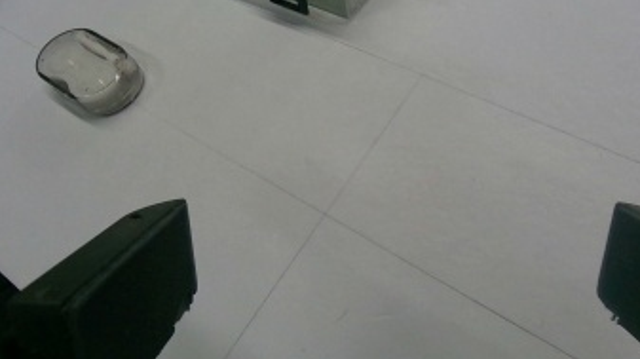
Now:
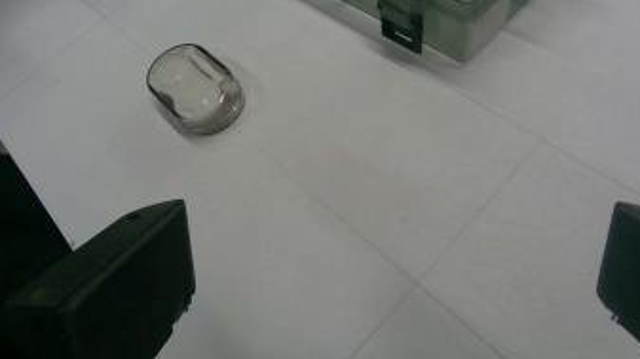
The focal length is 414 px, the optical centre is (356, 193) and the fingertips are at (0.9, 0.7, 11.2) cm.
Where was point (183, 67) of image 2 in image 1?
[74, 51]
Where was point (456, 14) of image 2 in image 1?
out of view
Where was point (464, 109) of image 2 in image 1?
[353, 58]
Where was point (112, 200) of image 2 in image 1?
[15, 192]
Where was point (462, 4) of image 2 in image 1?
out of view
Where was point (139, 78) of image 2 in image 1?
[28, 68]
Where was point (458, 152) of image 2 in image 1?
[352, 96]
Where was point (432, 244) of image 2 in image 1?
[336, 178]
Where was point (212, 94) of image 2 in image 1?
[108, 73]
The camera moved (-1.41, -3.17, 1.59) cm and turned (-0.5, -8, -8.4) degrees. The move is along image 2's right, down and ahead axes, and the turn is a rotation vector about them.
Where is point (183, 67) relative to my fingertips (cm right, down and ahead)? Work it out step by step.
In image 1: (74, 51)
Lens distortion: small
Without the rotation = (74, 51) rotated by (0.5, 8, 8.4) degrees = (172, 25)
Parallax in y = 25 - 67 = -42 px
Pixels from centre = 25 - 193 = -168 px
Depth = (focal length * move down - pixels from centre * move ahead) / parallax = (414 * (-3.17) - (-168) * 1.59) / (-42) = (-1312.38 - (-267.12)) / (-42) = -1045.26 / (-42) = 24.9 cm
Right of the camera = (x - centre x) * depth / focal length = (183 - 356) * 24.9 / 414 = -10.4 cm
Down from the camera = (y - centre y) * depth / focal length = (67 - 193) * 24.9 / 414 = -7.6 cm
Offset = (right, down, depth) - fingertips = (-10.4, -7.6, 24.9) - (0.9, 0.7, 11.2) = (-11.3, -8.3, 13.7) cm
If I closed now, would that point be between the fingertips? no
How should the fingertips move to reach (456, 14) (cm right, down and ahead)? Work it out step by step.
In image 1: out of view, so can't triangulate
Estimated depth: about 19.3 cm
Right of the camera = (x - centre x) * depth / focal length = (456 - 356) * 19.3 / 414 = 4.7 cm
Down from the camera = (y - centre y) * depth / focal length = (14 - 193) * 19.3 / 414 = -8.3 cm
Offset = (right, down, depth) - fingertips = (4.7, -8.3, 19.3) - (0.9, 0.7, 11.2) = (3.8, -9.0, 8.1) cm
If I closed now, would that point be between the fingertips? no
